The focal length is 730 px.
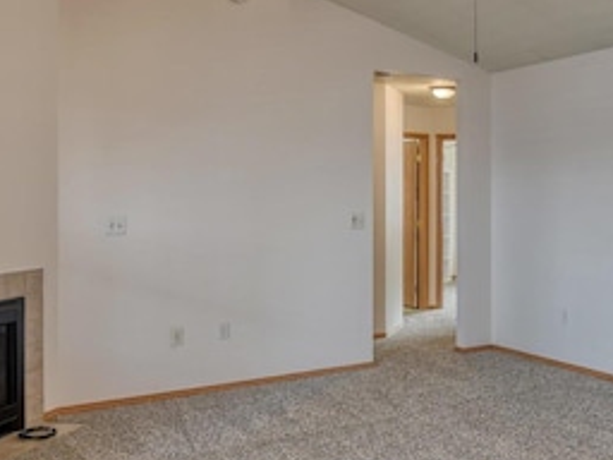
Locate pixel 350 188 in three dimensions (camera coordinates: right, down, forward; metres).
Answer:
(0.38, -0.34, 5.94)

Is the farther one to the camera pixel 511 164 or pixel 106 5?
pixel 511 164

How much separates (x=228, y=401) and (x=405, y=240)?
4.03m

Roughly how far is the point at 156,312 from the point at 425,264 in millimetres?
4108

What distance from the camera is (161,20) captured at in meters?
5.41

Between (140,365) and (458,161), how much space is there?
305 centimetres

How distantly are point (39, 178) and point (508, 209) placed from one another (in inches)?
143

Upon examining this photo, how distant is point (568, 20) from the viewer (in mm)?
4786

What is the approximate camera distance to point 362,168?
5950 mm

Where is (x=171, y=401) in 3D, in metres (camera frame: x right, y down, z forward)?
(-0.87, 1.17, 5.44)

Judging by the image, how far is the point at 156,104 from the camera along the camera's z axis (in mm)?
5433

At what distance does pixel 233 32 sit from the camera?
5590mm

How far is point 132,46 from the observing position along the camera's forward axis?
535 centimetres

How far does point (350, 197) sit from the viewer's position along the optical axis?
594 cm

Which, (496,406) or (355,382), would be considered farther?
(355,382)

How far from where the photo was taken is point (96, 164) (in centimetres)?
533

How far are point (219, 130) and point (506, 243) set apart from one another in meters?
2.64

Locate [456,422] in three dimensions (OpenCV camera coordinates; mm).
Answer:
(941, 1196, 4485)

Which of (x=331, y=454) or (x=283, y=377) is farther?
(x=283, y=377)

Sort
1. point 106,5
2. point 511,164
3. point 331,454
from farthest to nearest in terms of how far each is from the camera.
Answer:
1. point 511,164
2. point 106,5
3. point 331,454

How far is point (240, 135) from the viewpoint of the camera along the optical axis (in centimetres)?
565

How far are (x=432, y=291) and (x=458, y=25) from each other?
4060 mm

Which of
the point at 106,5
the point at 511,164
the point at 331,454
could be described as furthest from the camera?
the point at 511,164
